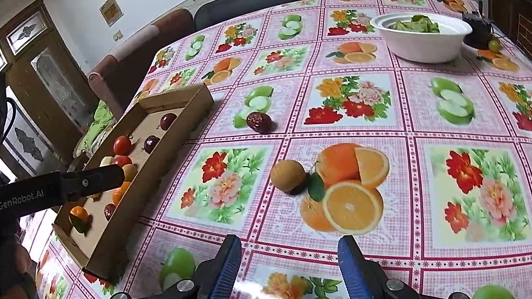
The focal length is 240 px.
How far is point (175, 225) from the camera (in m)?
0.213
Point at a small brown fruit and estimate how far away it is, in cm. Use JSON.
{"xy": [287, 176], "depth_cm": 18.7}
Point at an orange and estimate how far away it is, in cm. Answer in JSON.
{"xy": [353, 207], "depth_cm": 17.3}
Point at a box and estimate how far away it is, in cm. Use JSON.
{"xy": [98, 251], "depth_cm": 17.7}
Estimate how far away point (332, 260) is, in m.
0.153
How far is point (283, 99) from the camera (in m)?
0.285
